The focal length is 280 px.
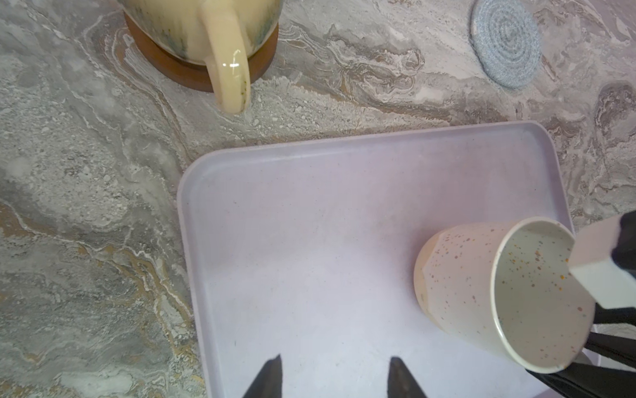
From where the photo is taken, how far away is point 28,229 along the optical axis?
0.18 metres

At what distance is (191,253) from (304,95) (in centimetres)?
15.0

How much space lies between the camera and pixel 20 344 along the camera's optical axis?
17.4cm

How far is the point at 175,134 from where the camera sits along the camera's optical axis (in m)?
0.21

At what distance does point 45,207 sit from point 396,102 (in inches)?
10.96

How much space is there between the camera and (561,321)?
17.6 centimetres

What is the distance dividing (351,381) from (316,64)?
0.831ft

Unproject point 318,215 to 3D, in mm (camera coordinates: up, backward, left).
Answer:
(-13, -230, -1)

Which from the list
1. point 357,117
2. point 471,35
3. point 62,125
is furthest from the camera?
point 471,35

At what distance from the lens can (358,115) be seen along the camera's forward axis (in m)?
0.26

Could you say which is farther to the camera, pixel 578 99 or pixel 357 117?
pixel 578 99

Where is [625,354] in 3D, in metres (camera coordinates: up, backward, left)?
(-0.101, -0.174, -0.213)

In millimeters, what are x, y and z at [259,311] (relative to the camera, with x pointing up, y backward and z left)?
(-79, -207, 43)

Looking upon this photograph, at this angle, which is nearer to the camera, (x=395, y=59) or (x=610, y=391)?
(x=610, y=391)

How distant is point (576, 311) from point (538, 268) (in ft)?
0.11

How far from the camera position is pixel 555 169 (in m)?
0.30

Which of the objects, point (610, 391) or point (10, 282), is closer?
point (610, 391)

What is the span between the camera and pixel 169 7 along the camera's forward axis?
0.15 metres

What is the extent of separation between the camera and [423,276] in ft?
0.73

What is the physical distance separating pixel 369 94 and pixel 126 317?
0.826 feet

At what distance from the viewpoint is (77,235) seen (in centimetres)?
19.0

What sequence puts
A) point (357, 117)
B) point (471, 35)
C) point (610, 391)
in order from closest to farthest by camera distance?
point (610, 391) → point (357, 117) → point (471, 35)

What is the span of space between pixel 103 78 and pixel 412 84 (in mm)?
256
